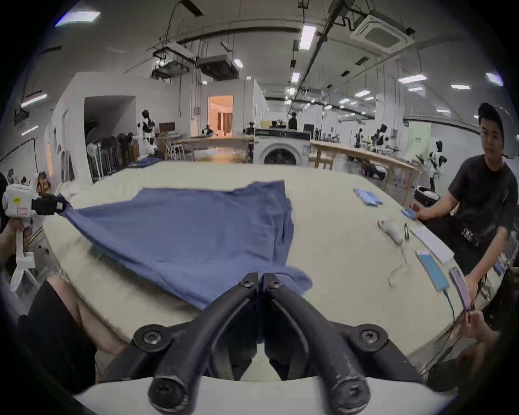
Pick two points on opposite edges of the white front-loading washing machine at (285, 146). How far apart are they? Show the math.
Real size ≈ 58.1 cm
Edges: (253, 145), (310, 147)
Size in the image = √((310 − 253)² + (147 − 145)²) = 57 px
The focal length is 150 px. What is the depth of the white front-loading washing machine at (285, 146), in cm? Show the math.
Distance = focal length × real size ÷ size in the image = 150 × 58.1 ÷ 57 = 152.9 cm
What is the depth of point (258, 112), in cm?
641.2
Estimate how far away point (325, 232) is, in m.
0.394
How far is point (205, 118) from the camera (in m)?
5.635
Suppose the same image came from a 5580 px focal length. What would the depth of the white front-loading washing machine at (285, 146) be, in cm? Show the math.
Distance = focal length × real size ÷ size in the image = 5580 × 58.1 ÷ 57 = 5687.7 cm
